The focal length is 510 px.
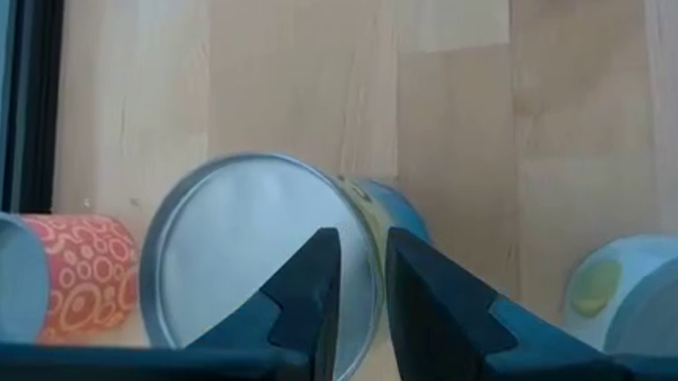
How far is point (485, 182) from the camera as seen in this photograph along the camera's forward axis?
0.21m

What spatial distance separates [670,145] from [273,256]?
0.15m

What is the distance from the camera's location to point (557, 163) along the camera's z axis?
0.20m

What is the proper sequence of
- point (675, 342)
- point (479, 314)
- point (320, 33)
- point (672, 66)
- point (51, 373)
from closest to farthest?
point (51, 373), point (479, 314), point (675, 342), point (672, 66), point (320, 33)

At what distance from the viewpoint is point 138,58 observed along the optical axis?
0.26 metres

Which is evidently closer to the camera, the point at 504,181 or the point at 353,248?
the point at 353,248

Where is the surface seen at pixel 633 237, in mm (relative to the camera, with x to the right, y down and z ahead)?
(105, 17, 188)

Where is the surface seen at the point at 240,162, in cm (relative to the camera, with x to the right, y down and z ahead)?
(-2.7, -0.8, 13.8)

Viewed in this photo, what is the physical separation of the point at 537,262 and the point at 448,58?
0.294 ft

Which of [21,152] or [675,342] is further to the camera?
[21,152]

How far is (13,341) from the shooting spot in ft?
0.69

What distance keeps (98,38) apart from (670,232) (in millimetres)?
284

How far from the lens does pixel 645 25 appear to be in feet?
0.63

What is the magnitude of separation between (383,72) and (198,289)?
12.9 cm

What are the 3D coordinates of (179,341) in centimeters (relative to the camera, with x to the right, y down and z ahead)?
(-4.3, 4.1, 13.8)

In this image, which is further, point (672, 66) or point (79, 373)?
point (672, 66)

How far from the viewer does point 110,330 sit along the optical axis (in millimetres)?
254

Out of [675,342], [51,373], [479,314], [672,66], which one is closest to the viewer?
[51,373]

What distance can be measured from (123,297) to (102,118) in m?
0.10

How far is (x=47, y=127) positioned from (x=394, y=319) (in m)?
0.25

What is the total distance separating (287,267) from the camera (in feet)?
0.27

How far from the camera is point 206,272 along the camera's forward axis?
13.8 centimetres

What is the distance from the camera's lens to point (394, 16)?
0.22 metres
